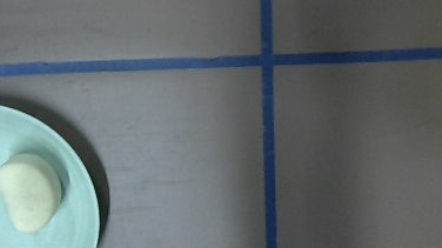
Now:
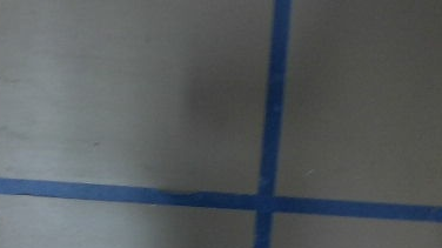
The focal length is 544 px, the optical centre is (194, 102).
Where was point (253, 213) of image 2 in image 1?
[260, 68]
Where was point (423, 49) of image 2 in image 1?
out of view
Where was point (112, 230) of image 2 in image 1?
[164, 90]
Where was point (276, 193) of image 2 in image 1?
[274, 52]
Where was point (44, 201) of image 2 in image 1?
[117, 74]
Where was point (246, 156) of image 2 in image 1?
[250, 28]
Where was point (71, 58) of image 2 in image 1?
out of view
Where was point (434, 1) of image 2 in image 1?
out of view
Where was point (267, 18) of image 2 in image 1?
out of view
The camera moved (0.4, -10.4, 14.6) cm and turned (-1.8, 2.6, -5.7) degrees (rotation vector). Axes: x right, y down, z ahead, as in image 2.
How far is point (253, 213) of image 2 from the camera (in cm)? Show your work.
Same point in image 1: (260, 68)
Lens distortion: small
With the camera's turn undone = (260, 68) rotated by (1.8, -2.6, 5.7) degrees = (239, 57)
Disparity in y = 57 - 213 = -156 px
Pixels from centre = 57 - 102 = -45 px
Depth = (focal length * move down - pixels from centre * move ahead) / disparity = (544 * (-10.4) - (-45) * 14.6) / (-156) = (-5657.6 - (-657)) / (-156) = -5000.6 / (-156) = 32.1 cm
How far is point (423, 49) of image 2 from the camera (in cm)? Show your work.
Same point in image 1: out of view, so can't triangulate
Depth: about 30.6 cm
